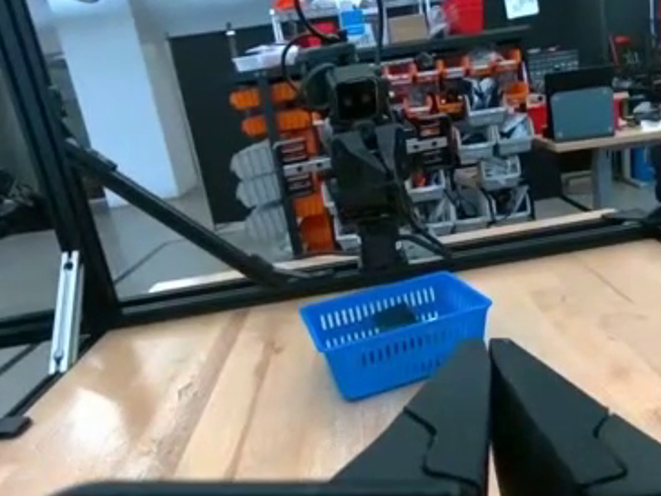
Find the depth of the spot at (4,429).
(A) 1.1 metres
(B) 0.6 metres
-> B
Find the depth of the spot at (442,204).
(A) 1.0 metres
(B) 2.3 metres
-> B
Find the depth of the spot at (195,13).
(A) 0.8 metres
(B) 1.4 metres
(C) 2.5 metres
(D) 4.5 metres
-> D
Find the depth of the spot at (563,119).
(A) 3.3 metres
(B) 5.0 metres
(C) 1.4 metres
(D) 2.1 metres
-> D
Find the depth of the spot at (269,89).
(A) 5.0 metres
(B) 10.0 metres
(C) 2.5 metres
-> C
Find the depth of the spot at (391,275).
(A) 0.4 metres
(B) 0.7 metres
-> B
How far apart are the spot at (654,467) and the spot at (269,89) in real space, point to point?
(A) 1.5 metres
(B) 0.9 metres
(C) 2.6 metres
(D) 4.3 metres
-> C
